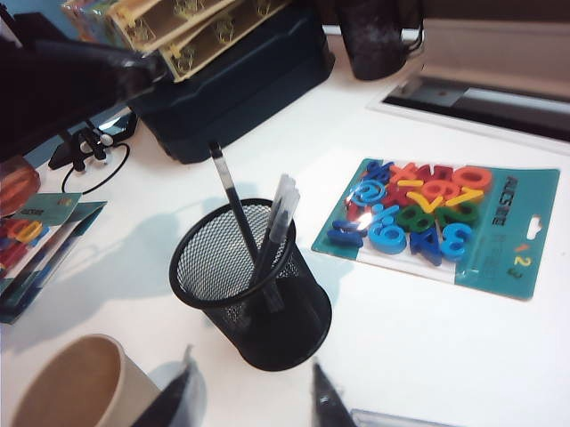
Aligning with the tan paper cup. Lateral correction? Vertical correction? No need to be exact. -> Left: 5 inches, down: 6 inches.
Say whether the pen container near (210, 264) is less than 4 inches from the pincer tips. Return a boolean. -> False
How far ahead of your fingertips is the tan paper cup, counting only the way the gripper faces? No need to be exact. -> 4 inches.
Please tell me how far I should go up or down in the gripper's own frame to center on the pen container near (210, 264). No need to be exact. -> Down: 4 inches.
